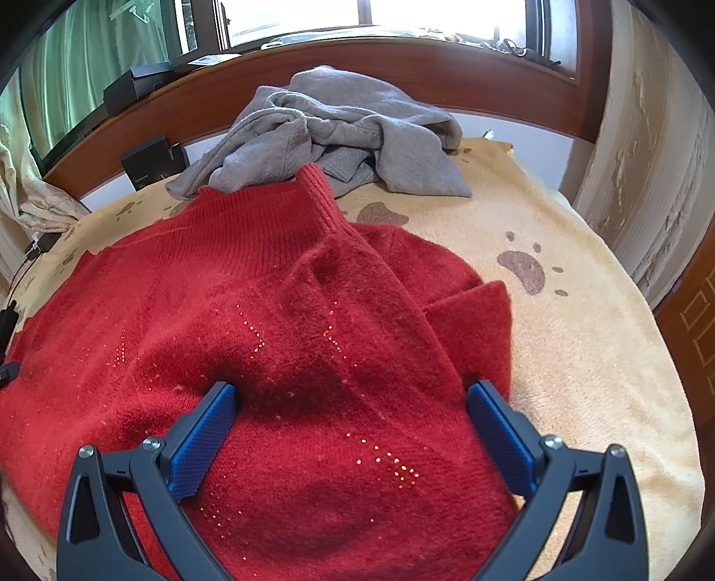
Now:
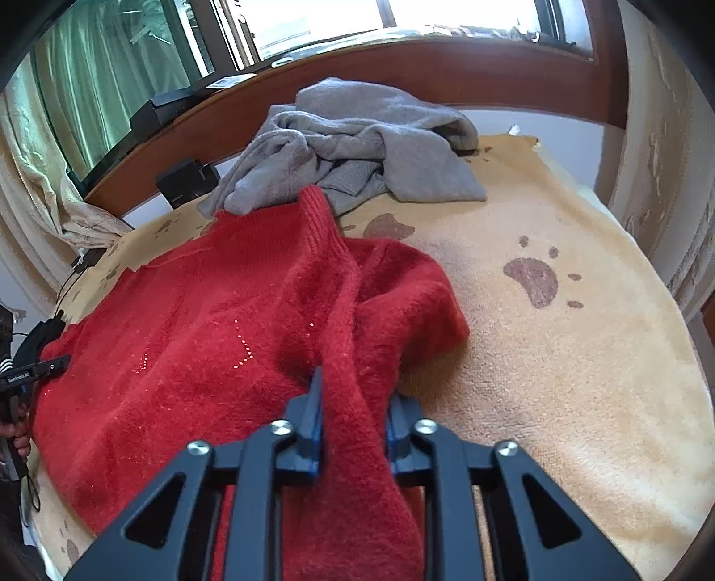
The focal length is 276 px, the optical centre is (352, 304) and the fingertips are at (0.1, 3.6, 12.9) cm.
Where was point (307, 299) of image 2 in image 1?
[327, 279]
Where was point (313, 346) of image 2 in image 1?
[339, 324]
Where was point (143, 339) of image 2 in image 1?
[115, 327]
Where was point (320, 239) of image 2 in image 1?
[328, 218]
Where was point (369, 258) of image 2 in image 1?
[377, 242]
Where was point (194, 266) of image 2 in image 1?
[171, 246]
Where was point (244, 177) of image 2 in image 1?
[234, 153]
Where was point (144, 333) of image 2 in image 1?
[115, 319]
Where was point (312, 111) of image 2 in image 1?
[309, 94]
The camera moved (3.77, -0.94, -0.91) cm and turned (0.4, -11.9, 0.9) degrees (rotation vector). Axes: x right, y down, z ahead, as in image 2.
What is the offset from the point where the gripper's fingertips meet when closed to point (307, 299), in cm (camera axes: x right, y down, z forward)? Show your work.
Same point in image 1: (327, 279)
Lens distortion: small
With the camera's turn undone = (327, 279) rotated by (-0.4, 11.9, -0.9) degrees = (384, 281)
Disparity in x = 384 - 307 = 77 px
Pixels from centre = 384 - 352 = 32 px
Depth = (focal length · move right - pixels from centre · move ahead) / disparity = (276 · 3.77 - 32 · (-0.91)) / 77 = (1040.52 - (-29.12)) / 77 = 1069.64 / 77 = 13.9 cm
Right of the camera = (x - centre x) · depth / focal length = (307 - 352) · 13.9 / 276 = -2.3 cm
Down from the camera = (y - centre y) · depth / focal length = (299 - 304) · 13.9 / 276 = -0.3 cm
Offset = (right, down, depth) - fingertips = (-2.3, -0.3, 13.9) - (0.1, 3.6, 12.9) = (-2.4, -3.9, 1.0) cm
Between the fingers? no
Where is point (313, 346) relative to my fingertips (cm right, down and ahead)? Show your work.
Same point in image 1: (339, 324)
Lens distortion: small
With the camera's turn undone = (339, 324) rotated by (-0.4, 11.9, -0.9) degrees = (397, 326)
Disparity in x = 397 - 313 = 84 px
Pixels from centre = 397 - 352 = 45 px
Depth = (focal length · move right - pixels from centre · move ahead) / disparity = (276 · 3.77 - 45 · (-0.91)) / 84 = (1040.52 - (-40.95)) / 84 = 1081.47 / 84 = 12.9 cm
Right of the camera = (x - centre x) · depth / focal length = (313 - 352) · 12.9 / 276 = -1.8 cm
Down from the camera = (y - centre y) · depth / focal length = (346 - 304) · 12.9 / 276 = 2.0 cm
Offset = (right, down, depth) - fingertips = (-1.8, 2.0, 12.9) - (0.1, 3.6, 12.9) = (-1.9, -1.6, 0.0) cm
Between the fingers? maybe
